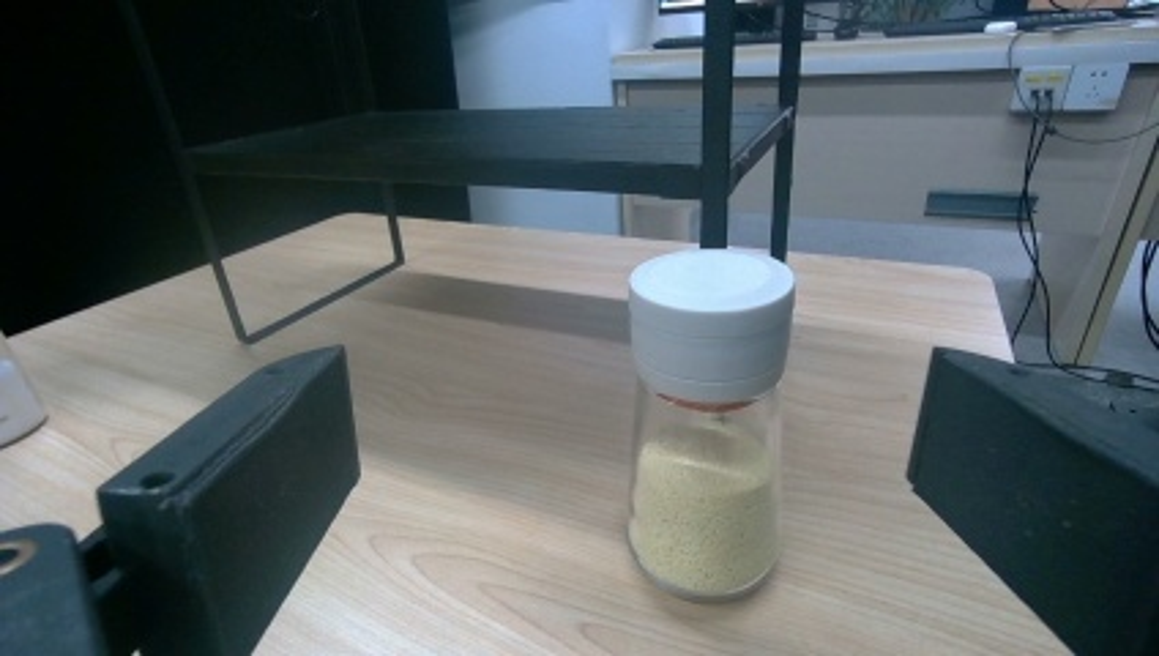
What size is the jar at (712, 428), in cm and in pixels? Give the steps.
Physical size ≈ 15.2 cm
Endpoints: (712, 250), (712, 599)
Size in the image = 599 - 250 = 349 px
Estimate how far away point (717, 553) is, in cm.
24.9
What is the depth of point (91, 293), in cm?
108.4
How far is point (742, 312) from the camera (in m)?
0.202
